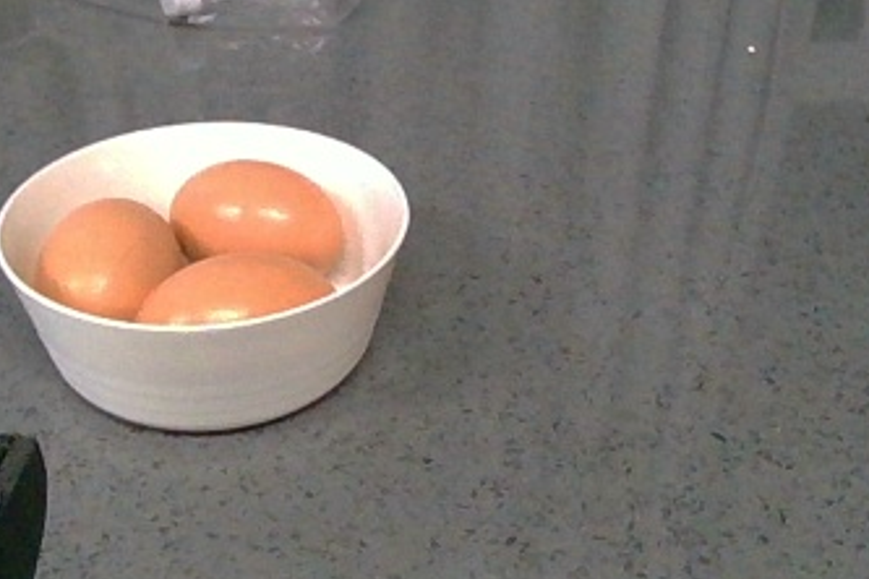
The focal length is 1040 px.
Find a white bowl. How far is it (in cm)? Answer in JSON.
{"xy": [210, 379], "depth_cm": 27.0}
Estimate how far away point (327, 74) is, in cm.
52.5
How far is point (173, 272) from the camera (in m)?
0.31
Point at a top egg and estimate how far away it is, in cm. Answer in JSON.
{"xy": [243, 204], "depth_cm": 32.8}
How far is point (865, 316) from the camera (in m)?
0.34
